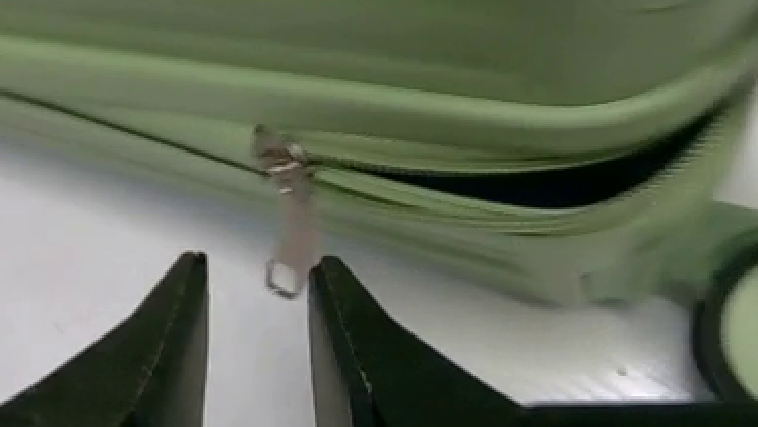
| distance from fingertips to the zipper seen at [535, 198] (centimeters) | 6 |
